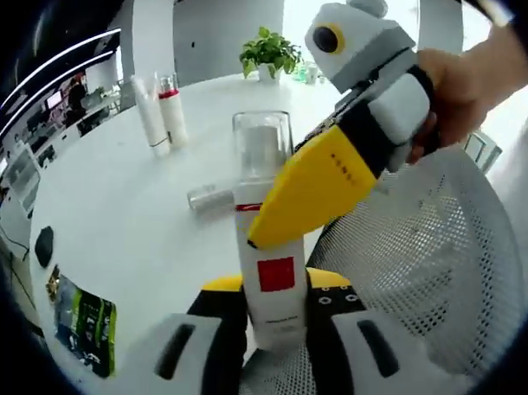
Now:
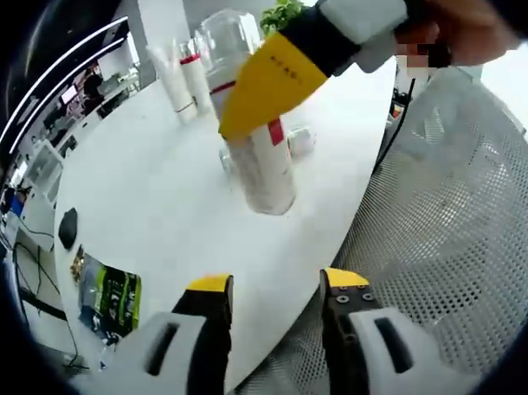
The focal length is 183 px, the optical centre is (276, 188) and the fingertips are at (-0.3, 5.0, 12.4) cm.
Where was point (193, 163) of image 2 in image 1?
[164, 200]
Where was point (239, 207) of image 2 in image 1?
[203, 245]
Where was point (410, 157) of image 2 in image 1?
[379, 192]
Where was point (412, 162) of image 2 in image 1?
[380, 195]
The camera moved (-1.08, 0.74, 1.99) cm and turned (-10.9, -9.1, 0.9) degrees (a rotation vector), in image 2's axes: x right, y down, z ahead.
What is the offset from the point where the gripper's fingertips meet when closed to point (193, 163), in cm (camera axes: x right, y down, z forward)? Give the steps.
Same point in image 1: (164, 200)
Lens distortion: too large to triangulate
Estimated depth ≈ 24.8 cm
Right of the camera ≈ -12.2 cm
Down from the camera ≈ -3.6 cm
Offset = (right, down, depth) − fingertips = (-12.2, -3.6, 24.8) − (-0.3, 5.0, 12.4) = (-11.9, -8.6, 12.4) cm
Would the fingertips close on that exact spot? no
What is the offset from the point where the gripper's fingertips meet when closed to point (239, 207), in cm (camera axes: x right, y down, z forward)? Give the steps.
Same point in image 1: (203, 245)
Lens distortion: small
With the camera's turn undone = (203, 245) rotated by (10.9, 9.1, -0.9) degrees = (238, 208)
Parallax in x = 238 − 239 = -1 px, too small to triangulate
Estimated depth ≈ 19.5 cm
Right of the camera = (x − centre x) × depth ÷ focal length = (239 − 276) × 19.5 ÷ 183 = -3.9 cm
Down from the camera = (y − centre y) × depth ÷ focal length = (207 − 188) × 19.5 ÷ 183 = 2.0 cm
Offset = (right, down, depth) − fingertips = (-3.9, 2.0, 19.5) − (-0.3, 5.0, 12.4) = (-3.6, -3.0, 7.1) cm
Would the fingertips close on that exact spot? no
